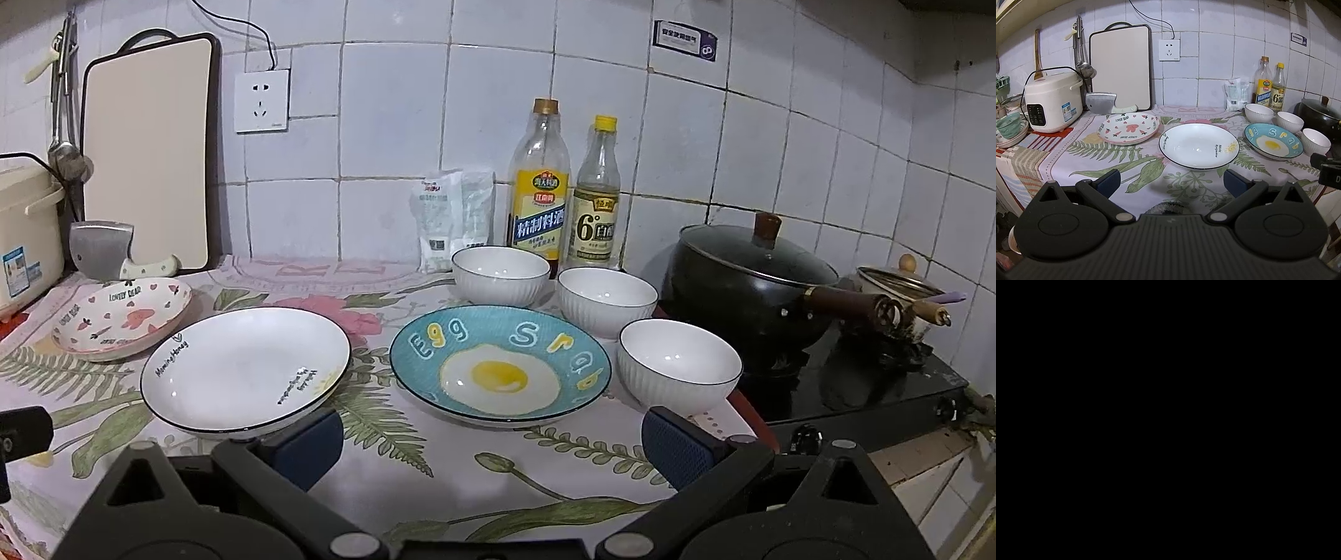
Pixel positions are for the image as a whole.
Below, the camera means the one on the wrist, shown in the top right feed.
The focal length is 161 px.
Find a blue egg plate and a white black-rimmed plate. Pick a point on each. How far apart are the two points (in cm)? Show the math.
Blue egg plate: pixel (1273, 141), depth ≈ 43.3 cm
White black-rimmed plate: pixel (1198, 146), depth ≈ 42.3 cm
Gap in the image plane ≈ 25.2 cm
Depth gap = 43.3 - 42.3 = 1.0 cm
Distance = √(gap in the image plane² + depth gap²) = √(25.2² + 1.0²) = 25.2 cm
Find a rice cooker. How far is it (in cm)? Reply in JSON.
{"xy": [1053, 101], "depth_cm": 45.5}
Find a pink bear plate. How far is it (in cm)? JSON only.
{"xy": [1129, 128], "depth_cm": 52.4}
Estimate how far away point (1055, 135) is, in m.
0.503
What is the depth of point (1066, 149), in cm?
42.7
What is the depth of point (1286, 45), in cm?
52.0
